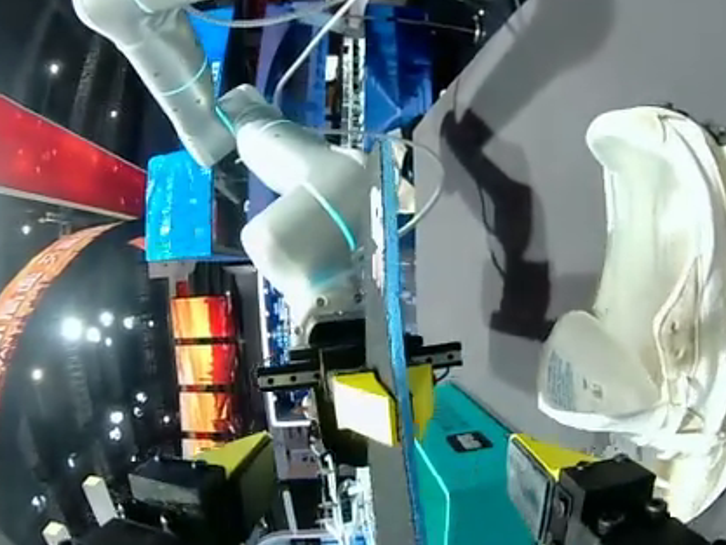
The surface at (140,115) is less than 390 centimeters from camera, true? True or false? False
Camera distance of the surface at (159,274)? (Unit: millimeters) 5909 millimeters
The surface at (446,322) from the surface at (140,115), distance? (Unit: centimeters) 658.4 centimeters
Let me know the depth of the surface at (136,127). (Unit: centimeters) 507.5 centimeters
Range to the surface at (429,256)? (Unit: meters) 0.843 meters
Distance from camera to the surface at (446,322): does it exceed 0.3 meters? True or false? True
